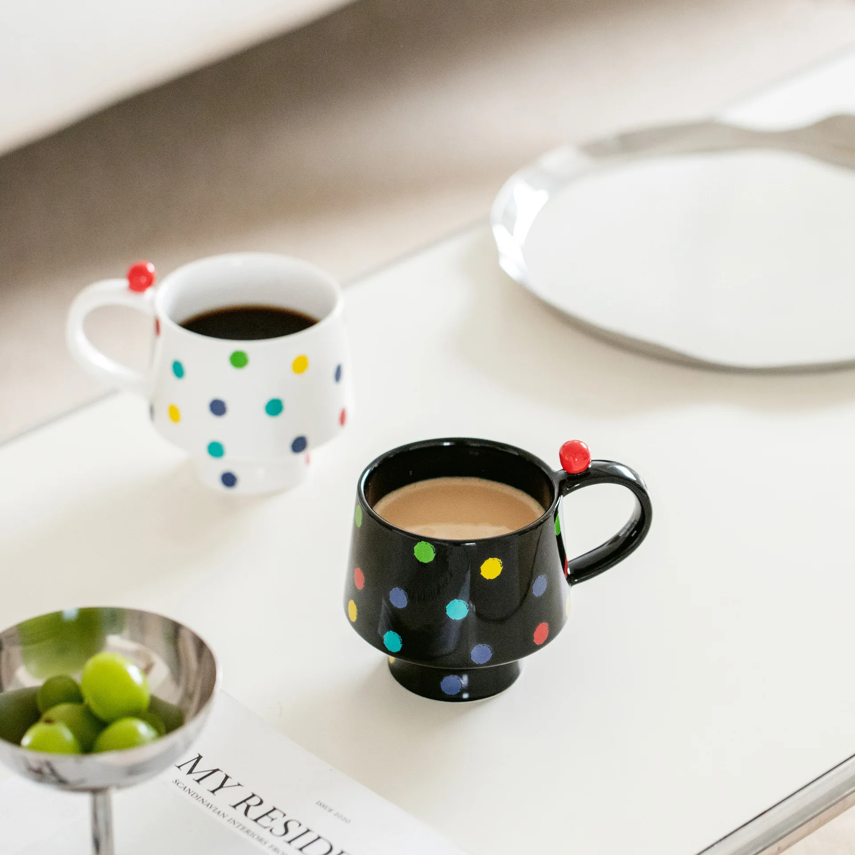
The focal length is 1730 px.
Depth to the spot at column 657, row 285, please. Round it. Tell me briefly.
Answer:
The spot at column 657, row 285 sits about 38 inches away.
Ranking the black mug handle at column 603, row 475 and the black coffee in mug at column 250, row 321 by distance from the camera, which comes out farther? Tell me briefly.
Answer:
The more distant is the black coffee in mug.
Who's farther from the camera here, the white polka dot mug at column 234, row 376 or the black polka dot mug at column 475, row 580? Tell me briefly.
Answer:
That's the white polka dot mug.
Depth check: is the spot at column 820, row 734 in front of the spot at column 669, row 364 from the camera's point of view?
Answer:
yes
